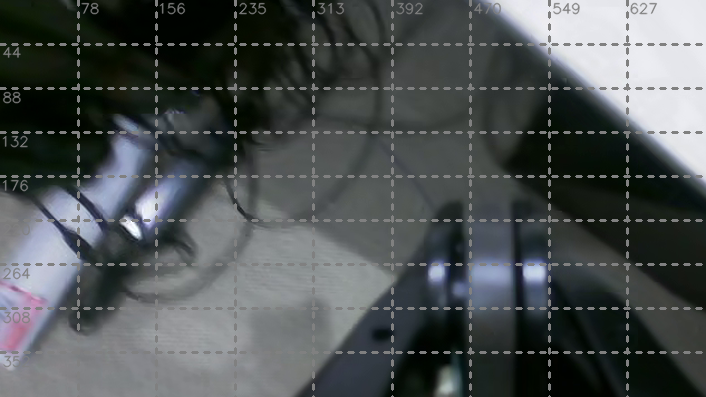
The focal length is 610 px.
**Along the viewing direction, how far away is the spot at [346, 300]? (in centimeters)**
90.8 centimeters

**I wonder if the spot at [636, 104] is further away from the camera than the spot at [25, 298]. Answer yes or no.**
no

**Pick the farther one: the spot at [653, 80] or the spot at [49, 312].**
the spot at [49, 312]

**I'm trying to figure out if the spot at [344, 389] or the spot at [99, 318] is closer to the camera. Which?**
the spot at [344, 389]

